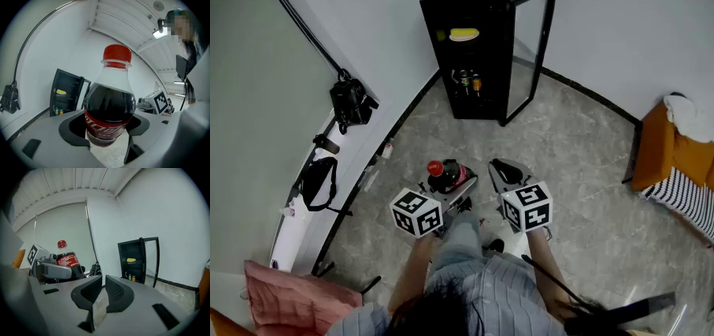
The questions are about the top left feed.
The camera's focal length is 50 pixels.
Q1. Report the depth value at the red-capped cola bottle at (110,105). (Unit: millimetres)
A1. Around 73 mm

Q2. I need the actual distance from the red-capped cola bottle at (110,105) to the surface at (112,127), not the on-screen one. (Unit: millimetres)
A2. Around 48 mm

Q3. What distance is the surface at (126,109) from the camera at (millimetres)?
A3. Around 75 mm

